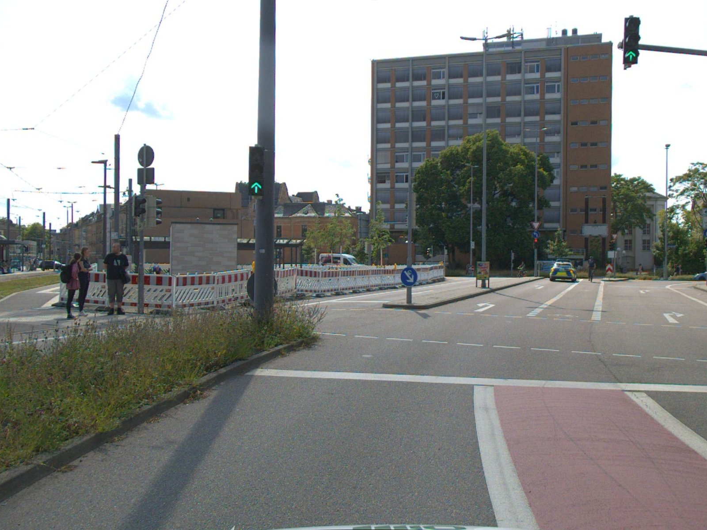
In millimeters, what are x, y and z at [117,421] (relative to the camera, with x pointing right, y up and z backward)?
(-1862, -1176, -5694)

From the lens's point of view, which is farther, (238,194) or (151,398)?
(238,194)

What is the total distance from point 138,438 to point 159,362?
76.8 inches

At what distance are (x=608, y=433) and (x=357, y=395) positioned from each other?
2.69 meters

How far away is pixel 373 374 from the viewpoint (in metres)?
9.50

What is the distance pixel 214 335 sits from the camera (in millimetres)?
8960

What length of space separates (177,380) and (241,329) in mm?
2347

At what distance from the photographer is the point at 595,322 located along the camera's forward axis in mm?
18541

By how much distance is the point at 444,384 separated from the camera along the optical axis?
28.9 ft

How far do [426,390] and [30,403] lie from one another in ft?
14.1

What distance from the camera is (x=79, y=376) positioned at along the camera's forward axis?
23.4 feet

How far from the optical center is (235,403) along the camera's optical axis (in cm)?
743

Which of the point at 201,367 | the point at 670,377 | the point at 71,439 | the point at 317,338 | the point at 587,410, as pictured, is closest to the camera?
the point at 71,439

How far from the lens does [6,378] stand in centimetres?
638

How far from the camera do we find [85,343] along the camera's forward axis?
305 inches

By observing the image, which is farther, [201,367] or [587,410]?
[201,367]

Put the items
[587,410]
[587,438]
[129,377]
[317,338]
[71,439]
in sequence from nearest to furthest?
[71,439]
[587,438]
[129,377]
[587,410]
[317,338]

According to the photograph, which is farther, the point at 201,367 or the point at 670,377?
the point at 670,377

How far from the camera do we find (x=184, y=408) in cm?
710

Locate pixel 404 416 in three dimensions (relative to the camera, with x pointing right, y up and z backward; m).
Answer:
(0.51, -1.43, -7.07)

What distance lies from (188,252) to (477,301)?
1238 centimetres

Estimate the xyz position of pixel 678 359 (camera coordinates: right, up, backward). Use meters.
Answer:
(5.40, -1.50, -11.76)

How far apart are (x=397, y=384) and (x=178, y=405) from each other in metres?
2.75
